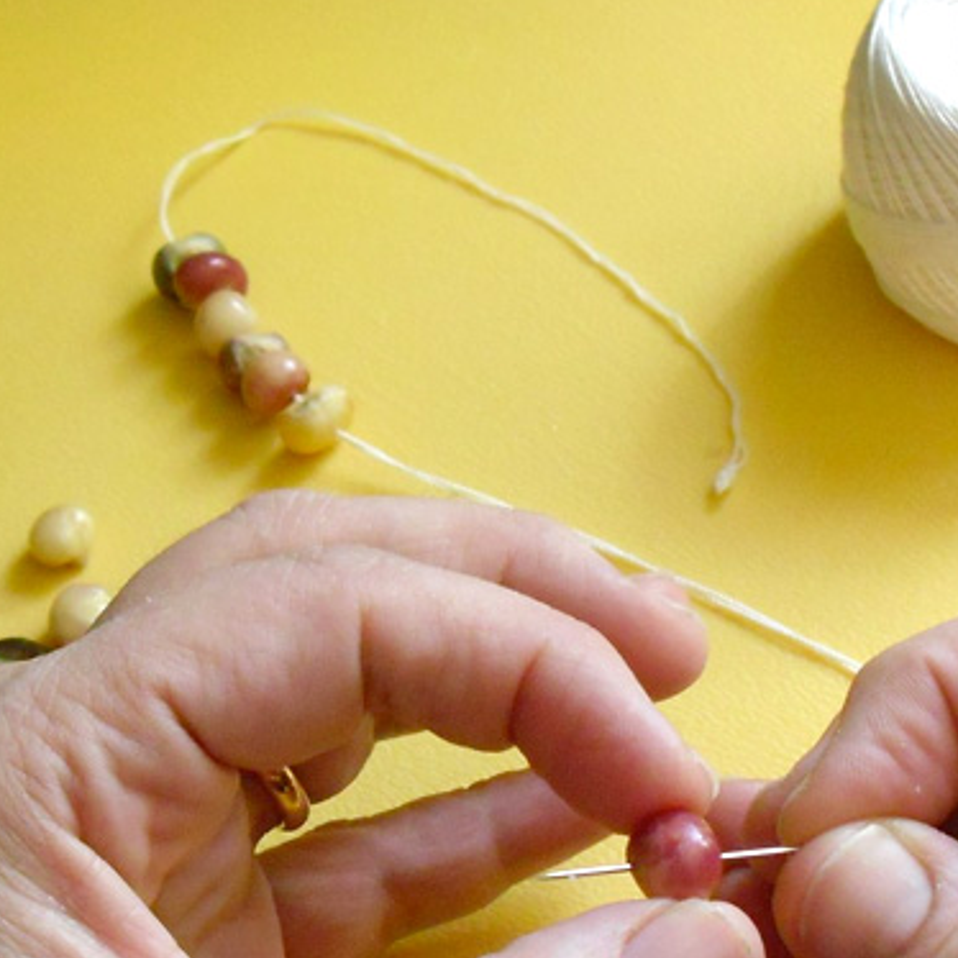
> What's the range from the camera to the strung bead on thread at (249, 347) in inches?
Approximately 14.3 inches.
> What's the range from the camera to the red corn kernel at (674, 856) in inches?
Approximately 10.4 inches.
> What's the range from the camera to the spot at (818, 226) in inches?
Approximately 15.0 inches.
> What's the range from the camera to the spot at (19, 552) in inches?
Approximately 14.1 inches.
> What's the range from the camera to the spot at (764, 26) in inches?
Approximately 16.0 inches.
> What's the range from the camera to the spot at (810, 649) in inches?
Approximately 13.2 inches.
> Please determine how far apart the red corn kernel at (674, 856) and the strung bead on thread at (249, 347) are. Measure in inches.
Approximately 5.3 inches.
